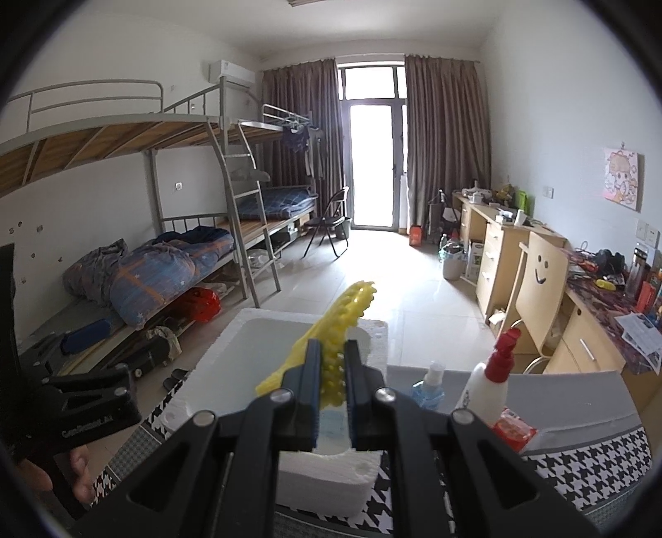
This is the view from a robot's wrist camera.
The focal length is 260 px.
Operator: The spot at (x=469, y=343) and the spot at (x=408, y=368): which of them is farther from the lens?
Robot: The spot at (x=469, y=343)
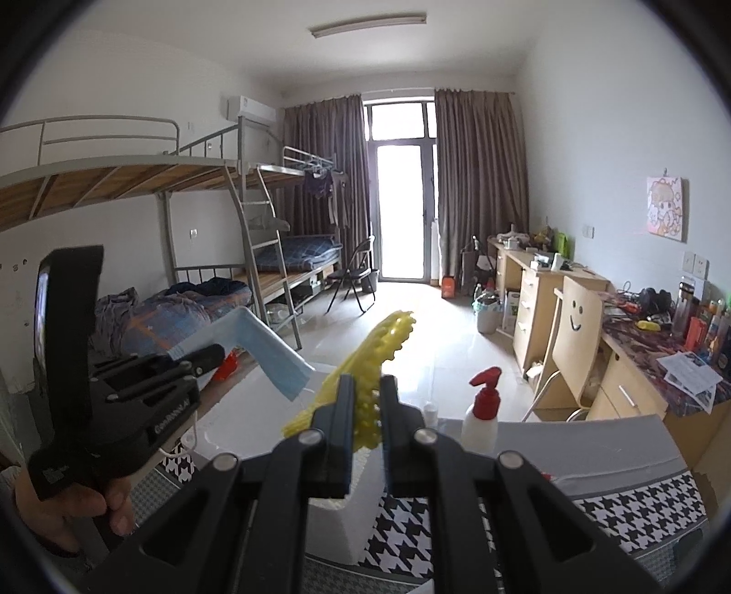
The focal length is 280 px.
Operator: The spot at (x=296, y=302) and the spot at (x=339, y=167): which of them is farther from the lens?
Robot: The spot at (x=339, y=167)
